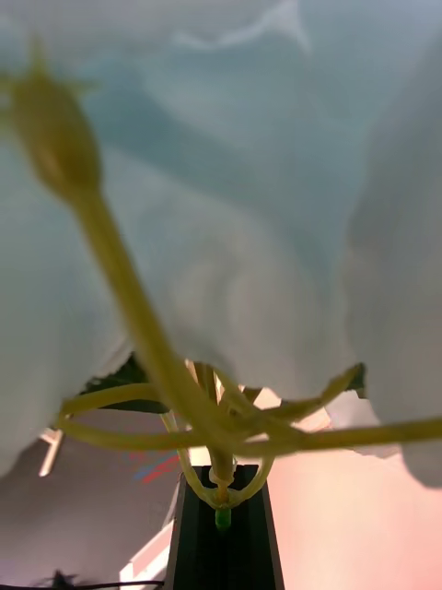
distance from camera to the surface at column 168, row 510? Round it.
160 cm

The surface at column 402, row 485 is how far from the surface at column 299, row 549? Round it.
13 cm

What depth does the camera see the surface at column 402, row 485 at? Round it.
37 cm

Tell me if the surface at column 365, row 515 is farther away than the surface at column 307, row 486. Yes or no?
no

